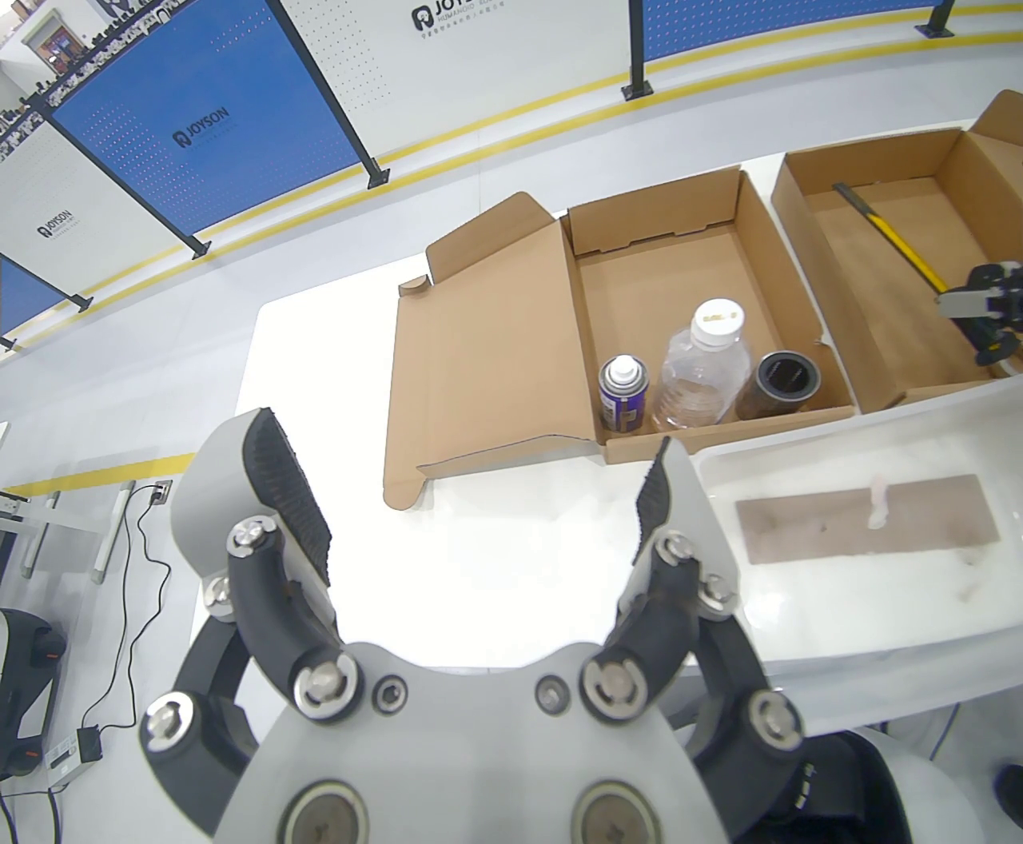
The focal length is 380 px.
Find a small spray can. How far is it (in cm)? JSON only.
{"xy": [623, 379], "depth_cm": 34.0}
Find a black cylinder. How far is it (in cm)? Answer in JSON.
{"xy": [783, 382], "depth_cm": 33.8}
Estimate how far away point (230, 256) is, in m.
2.44
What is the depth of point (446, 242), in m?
0.53
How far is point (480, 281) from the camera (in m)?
0.52
